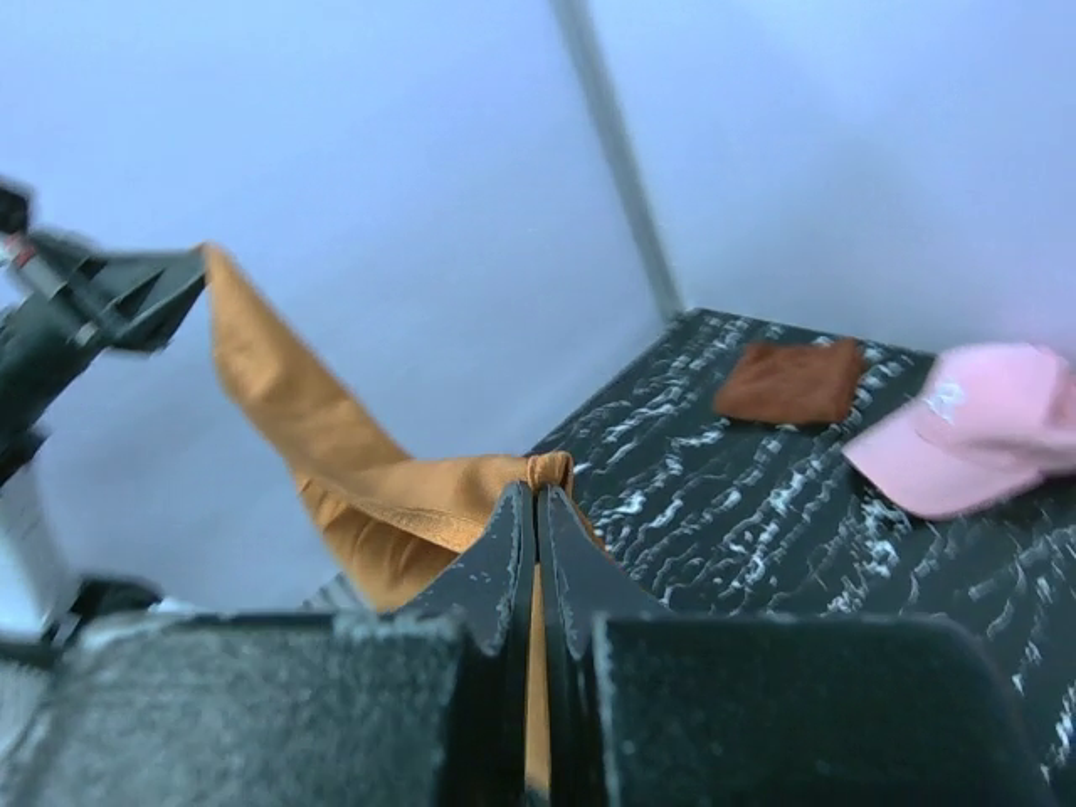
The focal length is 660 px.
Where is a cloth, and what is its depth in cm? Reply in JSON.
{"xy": [797, 385], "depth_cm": 88.4}
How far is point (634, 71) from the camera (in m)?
0.940
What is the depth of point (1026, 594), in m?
0.592
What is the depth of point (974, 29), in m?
0.601
